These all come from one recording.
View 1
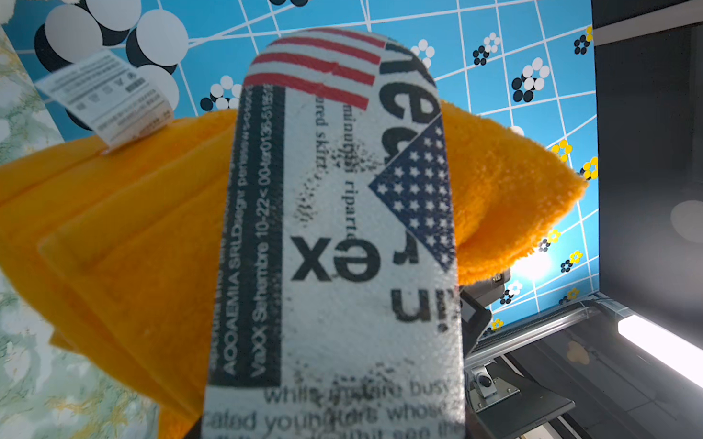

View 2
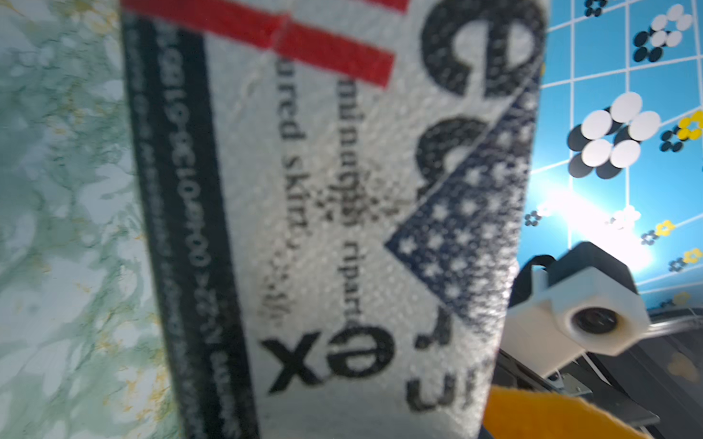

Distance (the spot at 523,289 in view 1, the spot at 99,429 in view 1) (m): 0.81
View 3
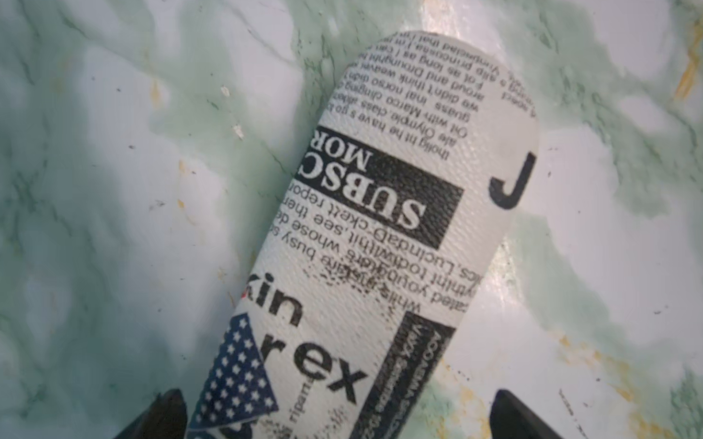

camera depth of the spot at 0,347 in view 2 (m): 0.25
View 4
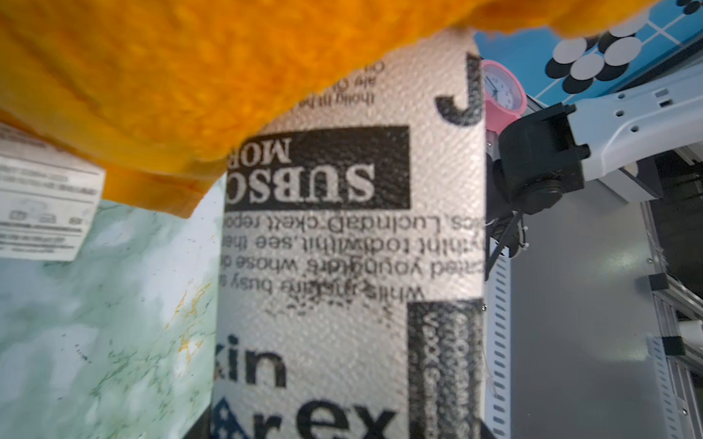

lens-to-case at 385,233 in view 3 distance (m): 0.08
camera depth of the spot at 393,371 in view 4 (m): 0.06
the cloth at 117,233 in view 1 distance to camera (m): 0.10
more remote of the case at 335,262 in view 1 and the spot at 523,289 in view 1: spot at 523,289 in view 1
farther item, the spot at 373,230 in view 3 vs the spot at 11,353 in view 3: spot at 11,353 in view 3
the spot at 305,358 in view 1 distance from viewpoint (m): 0.07
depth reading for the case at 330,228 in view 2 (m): 0.05
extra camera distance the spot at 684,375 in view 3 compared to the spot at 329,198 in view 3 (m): 0.06
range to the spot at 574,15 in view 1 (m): 0.68
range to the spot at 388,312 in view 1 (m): 0.07
